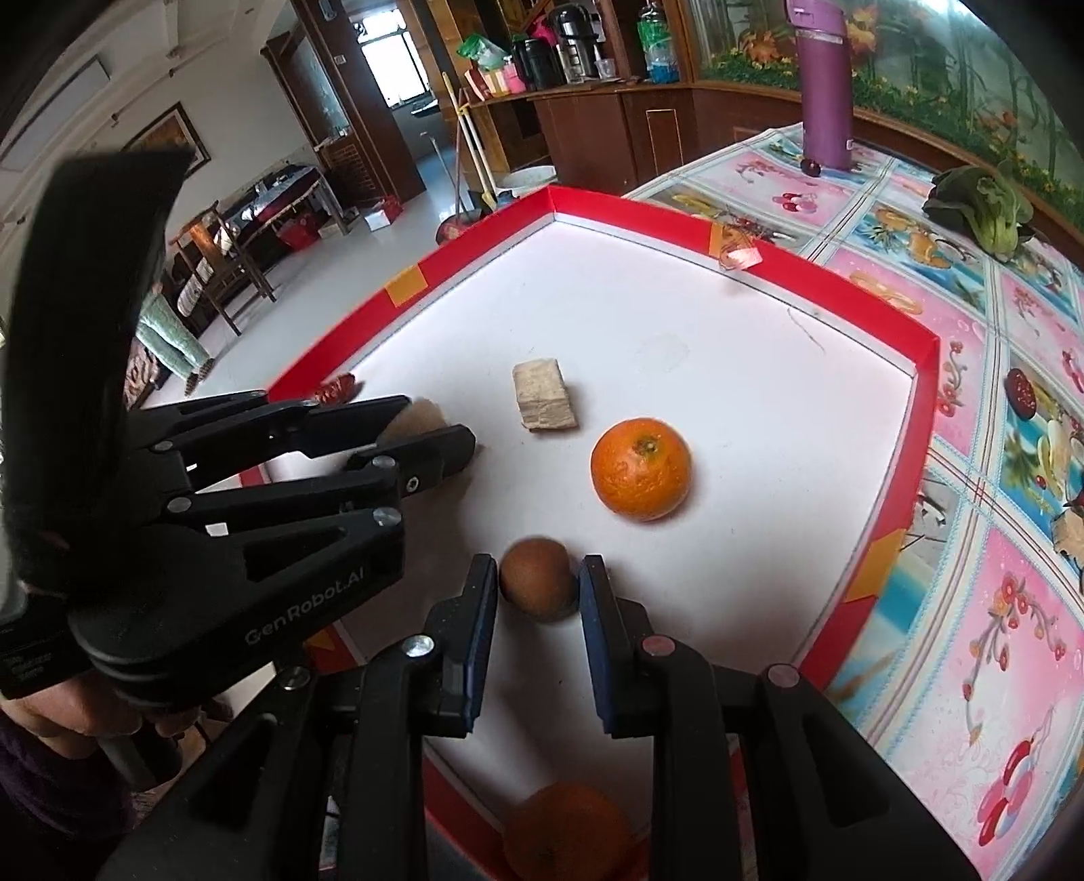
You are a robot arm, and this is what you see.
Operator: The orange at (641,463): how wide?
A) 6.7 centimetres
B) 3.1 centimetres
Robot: B
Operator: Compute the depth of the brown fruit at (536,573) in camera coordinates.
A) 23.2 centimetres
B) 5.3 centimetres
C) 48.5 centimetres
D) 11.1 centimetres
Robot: D
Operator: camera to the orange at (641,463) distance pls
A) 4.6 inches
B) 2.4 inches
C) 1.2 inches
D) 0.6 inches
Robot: A
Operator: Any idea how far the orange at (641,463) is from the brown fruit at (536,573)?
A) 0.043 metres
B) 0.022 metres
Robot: A
